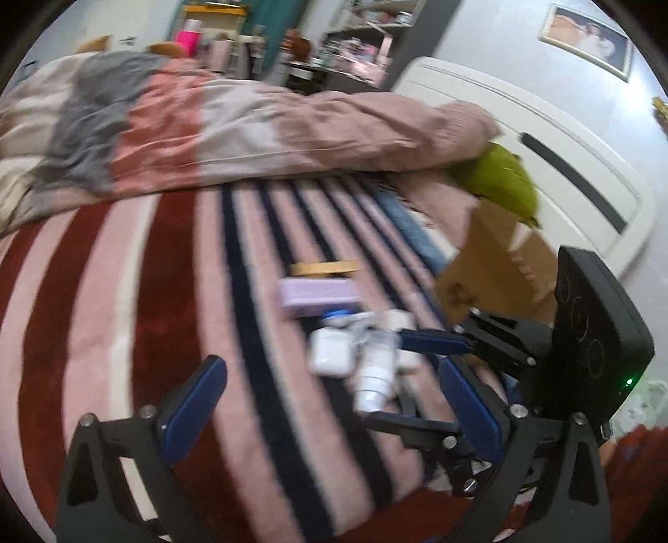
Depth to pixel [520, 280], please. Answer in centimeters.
About 23.2 centimeters

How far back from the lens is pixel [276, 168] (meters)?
About 0.437 meters

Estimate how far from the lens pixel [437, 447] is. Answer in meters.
About 0.114 meters

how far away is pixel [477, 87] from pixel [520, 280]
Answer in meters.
About 1.142 meters

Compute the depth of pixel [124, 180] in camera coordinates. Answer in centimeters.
About 28.7 centimeters

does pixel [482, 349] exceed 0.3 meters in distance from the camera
No

